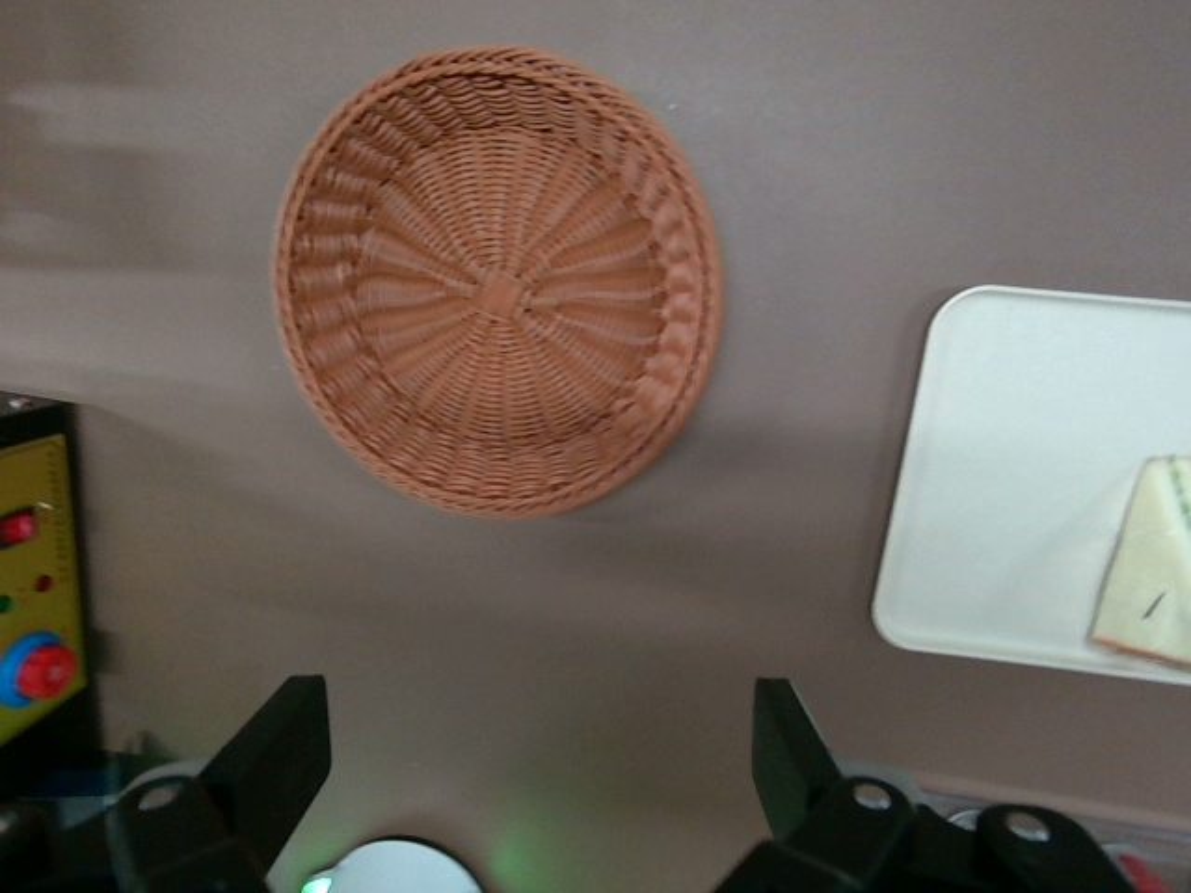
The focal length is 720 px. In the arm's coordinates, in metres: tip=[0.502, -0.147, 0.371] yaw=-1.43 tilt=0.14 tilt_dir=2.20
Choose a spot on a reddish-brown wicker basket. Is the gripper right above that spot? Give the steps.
Reddish-brown wicker basket: pixel (497, 268)
Spot straight below the gripper: (641, 422)
Offset right in the image ≈ -0.101 m
Offset up in the image ≈ 0.100 m
Image right, in the arm's axes = (cos(yaw), sin(yaw)) = (cos(-1.43), sin(-1.43)) = (0.140, -0.990)
Image up, in the arm's axes = (-sin(yaw), cos(yaw)) = (0.990, 0.140)
Move = offset right × image right + offset up × image up = -0.101 × (0.140, -0.990) + 0.100 × (0.990, 0.140) = (0.085, 0.114) m
Target = tip + move = (0.502, -0.147) + (0.085, 0.114) = (0.587, -0.033) m
Length of the move = √(0.085² + 0.114²) = 0.142 m
Lined up (within 0.02 m)? 0.142 ≥ 0.02, so no
